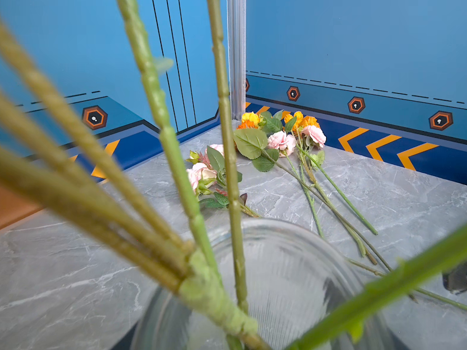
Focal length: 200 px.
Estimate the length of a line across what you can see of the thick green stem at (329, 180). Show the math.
True size ≈ 24.2 cm
Opposite edges: (302, 148), (376, 234)
Size in pixels = √((376 - 302)² + (234 - 148)²) = 113 px
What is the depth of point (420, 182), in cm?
46.3
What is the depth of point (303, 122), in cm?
57.8
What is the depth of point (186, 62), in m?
0.555
